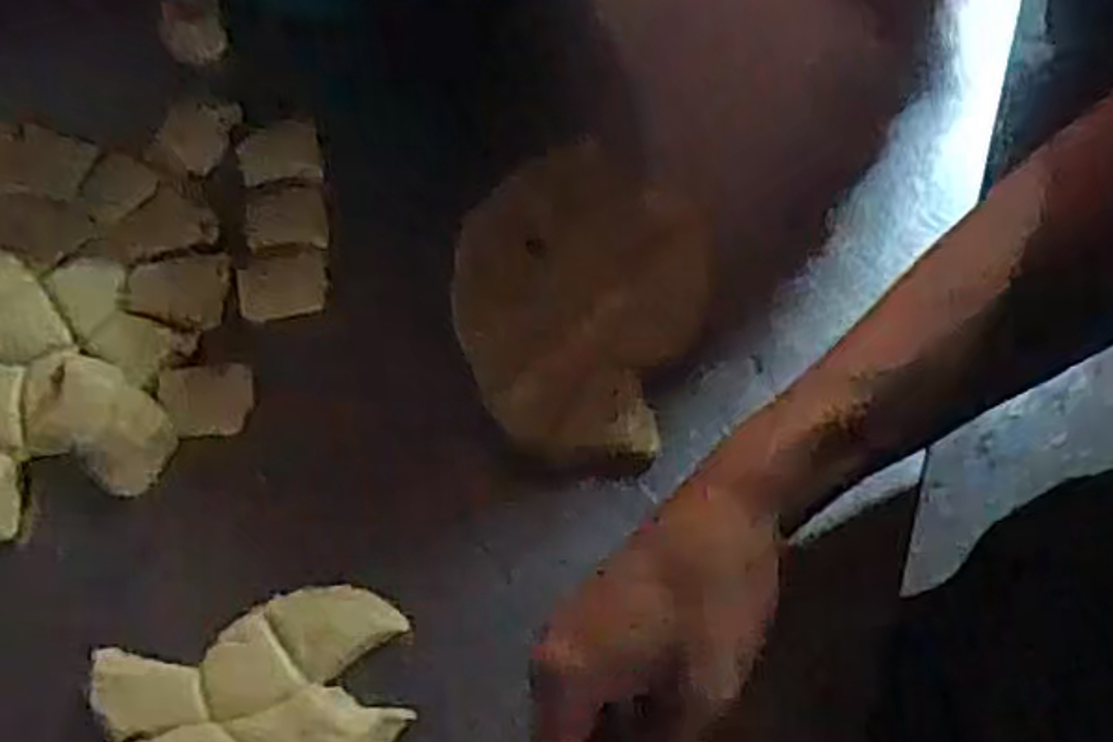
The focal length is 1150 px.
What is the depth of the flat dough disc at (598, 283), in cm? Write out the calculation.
Opposite edges: (580, 140), (580, 466)
Actual span ≈ 15.5 cm
Apparent span = 466 - 140 = 326 px
Depth = focal length × actual span / apparent span = 1150 × 15.5 / 326 = 54.7 cm
